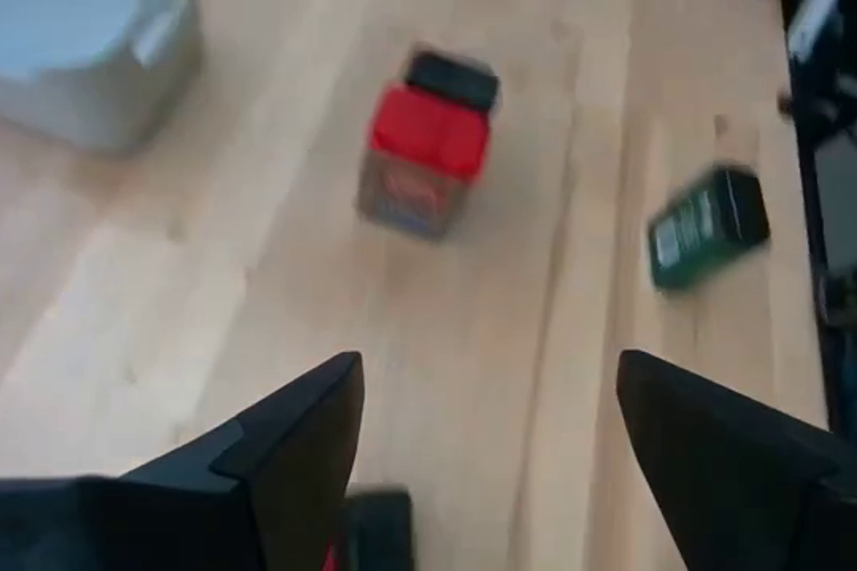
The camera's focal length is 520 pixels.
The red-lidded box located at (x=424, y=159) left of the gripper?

Yep.

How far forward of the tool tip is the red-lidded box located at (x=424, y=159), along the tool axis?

Approximately 19.0 centimeters.

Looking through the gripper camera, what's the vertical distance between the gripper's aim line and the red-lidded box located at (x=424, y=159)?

Up by 2.7 centimeters.

